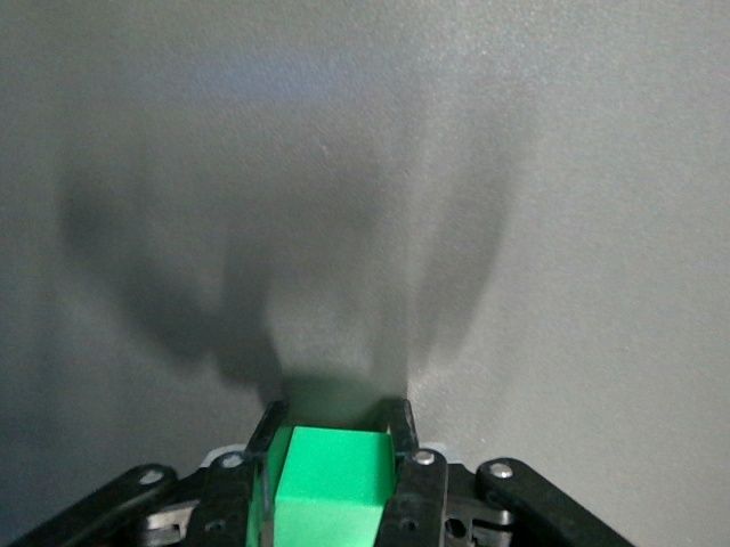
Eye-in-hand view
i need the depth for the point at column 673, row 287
~15 cm
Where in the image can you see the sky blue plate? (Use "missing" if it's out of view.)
missing
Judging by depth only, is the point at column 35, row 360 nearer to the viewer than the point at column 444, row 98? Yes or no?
No
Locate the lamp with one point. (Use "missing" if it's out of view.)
missing
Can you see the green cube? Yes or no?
Yes
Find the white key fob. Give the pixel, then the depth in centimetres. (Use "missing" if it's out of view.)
missing
